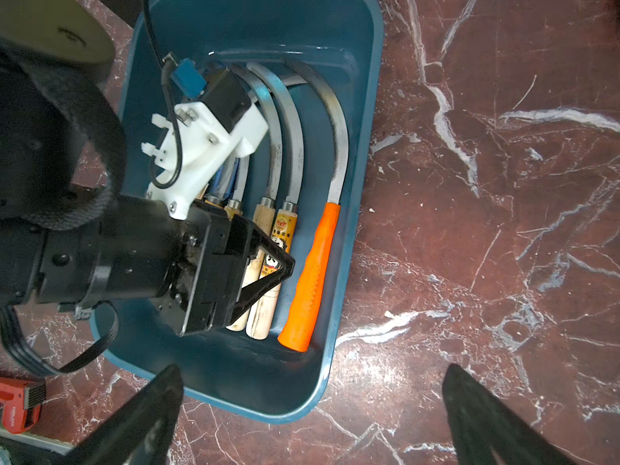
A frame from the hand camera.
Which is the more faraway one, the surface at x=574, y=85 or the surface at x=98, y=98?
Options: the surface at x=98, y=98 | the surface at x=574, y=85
the surface at x=574, y=85

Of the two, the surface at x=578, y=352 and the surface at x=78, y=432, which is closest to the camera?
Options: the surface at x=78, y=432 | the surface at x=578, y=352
the surface at x=578, y=352

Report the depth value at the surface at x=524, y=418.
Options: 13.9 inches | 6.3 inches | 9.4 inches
9.4 inches

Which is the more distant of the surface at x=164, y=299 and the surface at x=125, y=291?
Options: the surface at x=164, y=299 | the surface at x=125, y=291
the surface at x=164, y=299

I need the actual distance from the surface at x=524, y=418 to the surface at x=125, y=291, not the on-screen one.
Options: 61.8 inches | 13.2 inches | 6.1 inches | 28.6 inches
13.2 inches

